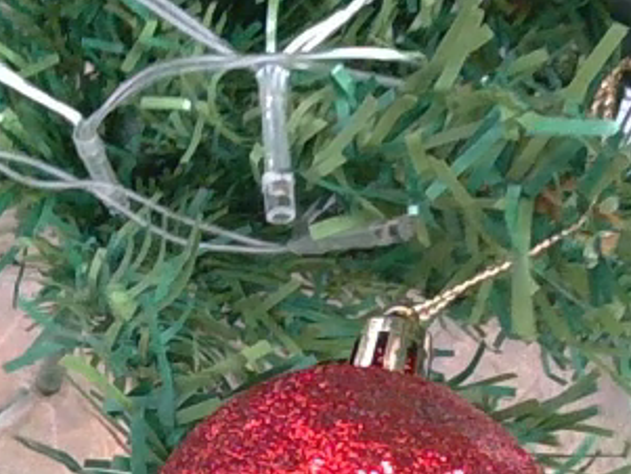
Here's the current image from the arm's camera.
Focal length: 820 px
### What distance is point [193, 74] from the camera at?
about 5.5 in

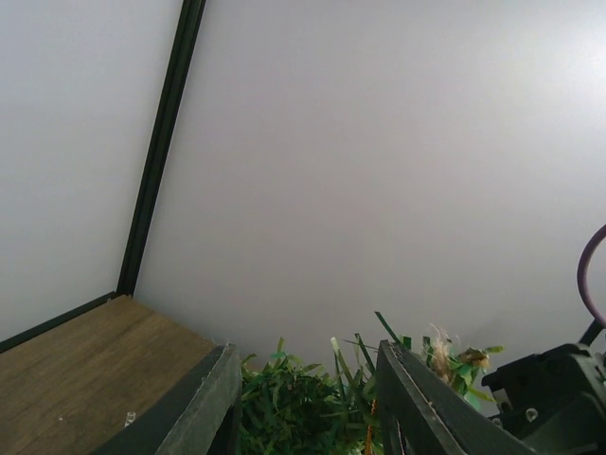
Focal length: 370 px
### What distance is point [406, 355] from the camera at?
about 3.2 in

